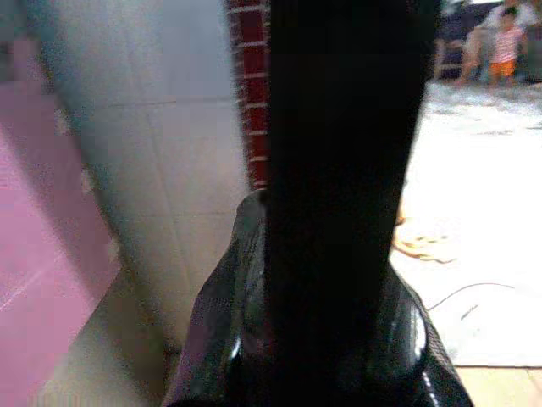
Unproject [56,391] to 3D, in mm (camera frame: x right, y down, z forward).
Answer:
(-300, 263, 477)

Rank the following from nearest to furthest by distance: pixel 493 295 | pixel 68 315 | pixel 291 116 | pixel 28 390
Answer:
1. pixel 291 116
2. pixel 28 390
3. pixel 68 315
4. pixel 493 295

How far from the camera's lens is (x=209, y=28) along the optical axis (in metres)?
0.55

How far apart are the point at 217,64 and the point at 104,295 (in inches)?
17.24

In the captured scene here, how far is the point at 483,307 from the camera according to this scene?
1.04 m

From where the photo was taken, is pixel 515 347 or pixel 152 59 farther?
pixel 515 347

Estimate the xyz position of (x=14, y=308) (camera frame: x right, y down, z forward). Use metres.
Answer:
(-0.310, 0.128, 0.413)

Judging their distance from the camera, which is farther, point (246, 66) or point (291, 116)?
point (246, 66)

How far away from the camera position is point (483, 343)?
3.076 feet

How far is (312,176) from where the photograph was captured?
0.05 m

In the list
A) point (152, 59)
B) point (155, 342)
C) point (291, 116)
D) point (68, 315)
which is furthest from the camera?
point (155, 342)

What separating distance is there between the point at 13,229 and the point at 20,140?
120 mm

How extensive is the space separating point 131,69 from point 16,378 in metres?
0.48

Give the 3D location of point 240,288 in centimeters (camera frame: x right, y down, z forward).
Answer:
(-0.6, 1.6, 6.3)

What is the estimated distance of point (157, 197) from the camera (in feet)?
2.41

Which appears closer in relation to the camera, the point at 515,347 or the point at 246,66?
the point at 246,66

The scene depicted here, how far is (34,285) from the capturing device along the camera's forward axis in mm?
445

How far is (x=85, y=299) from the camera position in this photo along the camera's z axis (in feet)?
1.76

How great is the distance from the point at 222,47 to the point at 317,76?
1.879 ft

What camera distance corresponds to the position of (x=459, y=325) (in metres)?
0.99

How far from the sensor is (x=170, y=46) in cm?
57.6

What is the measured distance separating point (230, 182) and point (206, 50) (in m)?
0.24
